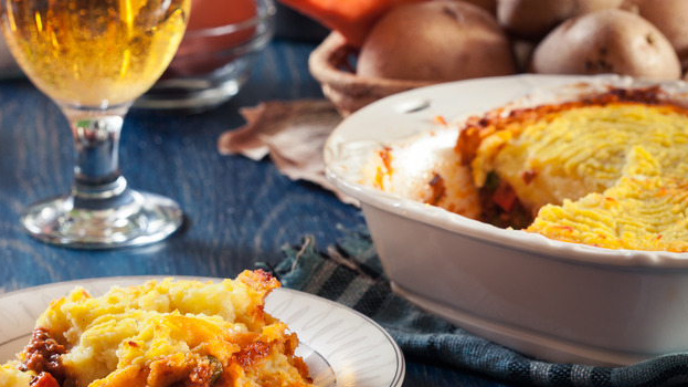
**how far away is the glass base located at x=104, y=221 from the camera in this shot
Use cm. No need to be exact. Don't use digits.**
Seventy-six centimetres

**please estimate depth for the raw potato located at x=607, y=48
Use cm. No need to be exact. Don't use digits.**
Seventy-six centimetres

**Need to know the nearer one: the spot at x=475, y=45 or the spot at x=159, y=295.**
The spot at x=159, y=295

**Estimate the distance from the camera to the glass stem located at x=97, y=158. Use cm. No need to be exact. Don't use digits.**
Seventy-six centimetres

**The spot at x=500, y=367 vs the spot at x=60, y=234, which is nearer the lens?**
The spot at x=500, y=367

